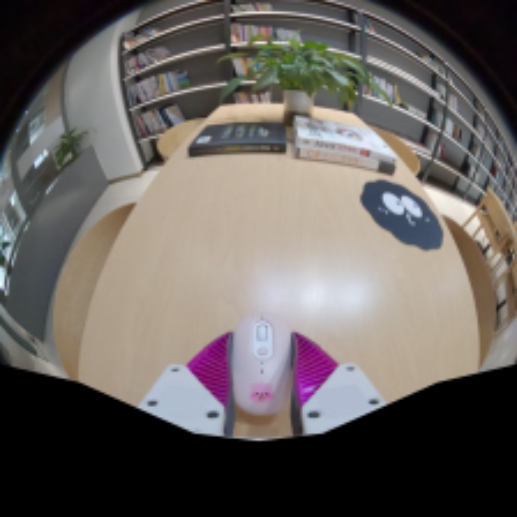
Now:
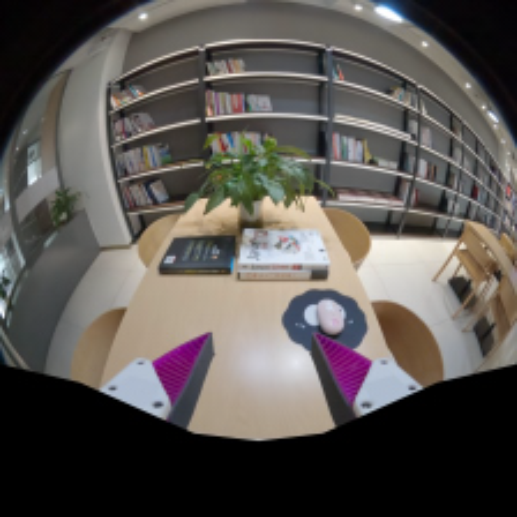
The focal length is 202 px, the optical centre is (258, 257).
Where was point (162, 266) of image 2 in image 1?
[193, 146]
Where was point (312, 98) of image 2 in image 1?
[343, 41]
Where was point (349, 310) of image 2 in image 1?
[424, 209]
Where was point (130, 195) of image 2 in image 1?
[142, 122]
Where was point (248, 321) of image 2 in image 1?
[320, 198]
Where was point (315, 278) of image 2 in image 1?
[381, 171]
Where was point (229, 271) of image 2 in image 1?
[284, 148]
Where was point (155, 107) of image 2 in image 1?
[174, 42]
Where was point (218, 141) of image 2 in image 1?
[242, 64]
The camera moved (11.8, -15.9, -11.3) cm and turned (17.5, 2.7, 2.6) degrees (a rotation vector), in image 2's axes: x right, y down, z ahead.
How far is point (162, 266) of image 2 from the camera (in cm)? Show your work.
In image 1: (193, 146)
Lens distortion: too large to triangulate
Depth: about 60.2 cm
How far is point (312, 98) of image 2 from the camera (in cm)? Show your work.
In image 1: (343, 41)
Lens distortion: too large to triangulate
Depth: about 145.7 cm
